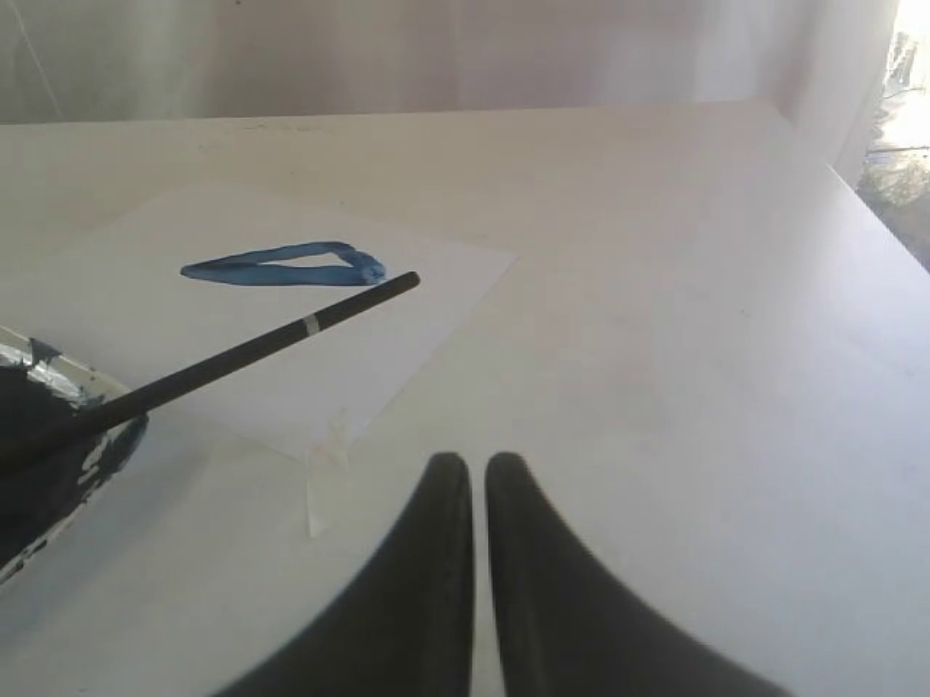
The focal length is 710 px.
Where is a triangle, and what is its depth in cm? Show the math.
Position in the image: (284, 266)
Opposite edges: (188, 264), (382, 264)
Span in pixels = 382 − 188 = 194 px
Physical span ≈ 13.4 cm
Depth = focal length × physical span ÷ span in pixels = 710 × 13.4 ÷ 194 = 49.0 cm
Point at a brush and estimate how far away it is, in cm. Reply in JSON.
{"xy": [249, 349], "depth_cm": 33.3}
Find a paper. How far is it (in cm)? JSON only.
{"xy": [407, 318], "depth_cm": 43.0}
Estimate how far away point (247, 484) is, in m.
0.330
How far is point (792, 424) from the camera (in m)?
0.345
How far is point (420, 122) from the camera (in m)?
0.693
